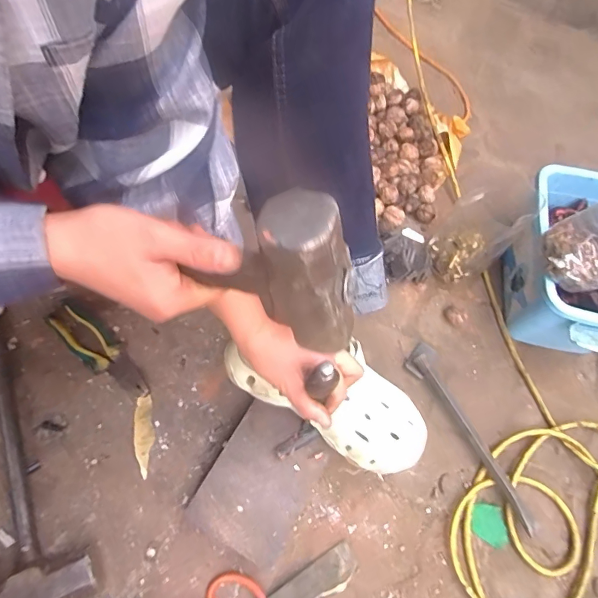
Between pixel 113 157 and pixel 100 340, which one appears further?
pixel 100 340

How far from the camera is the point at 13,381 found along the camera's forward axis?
0.584 m

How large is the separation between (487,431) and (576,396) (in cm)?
15.9

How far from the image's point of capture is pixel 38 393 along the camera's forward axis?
59.0cm

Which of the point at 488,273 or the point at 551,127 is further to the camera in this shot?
the point at 551,127

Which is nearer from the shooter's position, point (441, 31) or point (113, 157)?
point (113, 157)

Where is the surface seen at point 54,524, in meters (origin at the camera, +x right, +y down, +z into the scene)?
(-0.287, 0.266, 0.517)

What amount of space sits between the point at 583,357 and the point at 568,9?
1117mm

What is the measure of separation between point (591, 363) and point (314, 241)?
0.681 m

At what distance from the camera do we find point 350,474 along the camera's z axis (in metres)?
0.592

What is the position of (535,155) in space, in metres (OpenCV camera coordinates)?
(0.490, -0.297, 0.909)

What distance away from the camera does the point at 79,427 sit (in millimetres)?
574

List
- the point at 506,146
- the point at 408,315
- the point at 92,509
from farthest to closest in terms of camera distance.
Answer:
the point at 506,146, the point at 408,315, the point at 92,509

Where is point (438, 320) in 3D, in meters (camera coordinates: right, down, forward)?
(0.228, 0.035, 0.719)

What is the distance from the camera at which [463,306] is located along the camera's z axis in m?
0.721

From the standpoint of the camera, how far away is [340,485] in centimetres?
58.2

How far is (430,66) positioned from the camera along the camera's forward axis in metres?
1.042

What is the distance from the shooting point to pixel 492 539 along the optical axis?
0.567m

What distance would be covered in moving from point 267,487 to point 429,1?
1.272 metres

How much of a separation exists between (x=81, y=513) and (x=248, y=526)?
0.689 feet

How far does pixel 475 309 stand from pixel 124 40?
64.3 centimetres

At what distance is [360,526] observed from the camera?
558mm

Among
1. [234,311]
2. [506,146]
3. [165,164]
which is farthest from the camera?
[506,146]
